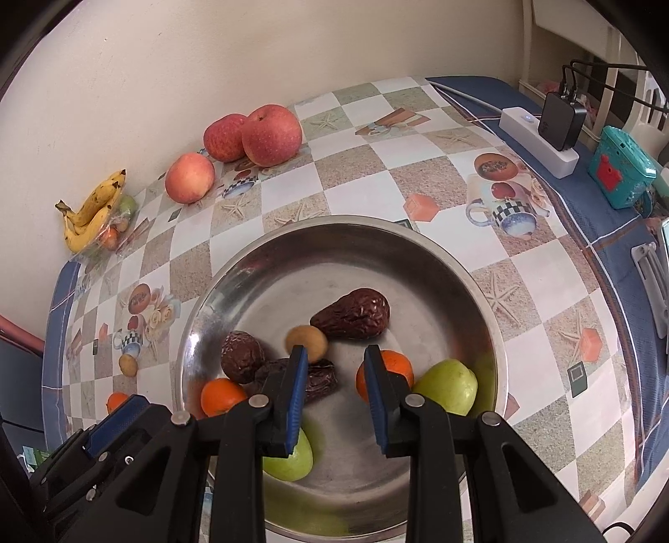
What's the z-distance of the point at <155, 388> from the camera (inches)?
8.2in.
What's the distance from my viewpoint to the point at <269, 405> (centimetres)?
Roughly 7.5cm.
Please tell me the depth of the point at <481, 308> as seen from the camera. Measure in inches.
5.4in.
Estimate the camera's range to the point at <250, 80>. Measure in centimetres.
Approximately 29.8cm.
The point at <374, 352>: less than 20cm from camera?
yes
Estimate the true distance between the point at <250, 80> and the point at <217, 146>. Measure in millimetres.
Around 141mm, point to point.
